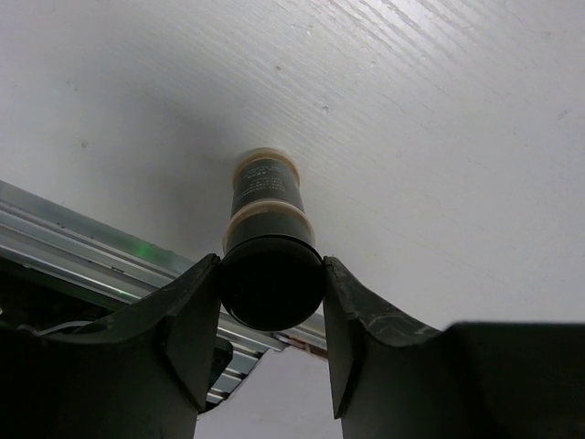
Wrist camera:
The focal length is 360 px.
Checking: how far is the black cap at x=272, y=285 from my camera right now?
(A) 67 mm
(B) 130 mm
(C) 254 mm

B

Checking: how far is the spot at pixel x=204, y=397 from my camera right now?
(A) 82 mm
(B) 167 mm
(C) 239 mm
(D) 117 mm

D

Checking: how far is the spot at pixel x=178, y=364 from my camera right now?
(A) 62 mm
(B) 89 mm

B

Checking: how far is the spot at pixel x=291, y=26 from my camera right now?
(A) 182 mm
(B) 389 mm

A

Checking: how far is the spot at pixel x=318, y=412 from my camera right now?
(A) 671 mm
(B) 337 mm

B

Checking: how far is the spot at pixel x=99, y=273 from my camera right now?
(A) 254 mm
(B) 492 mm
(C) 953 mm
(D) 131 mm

A

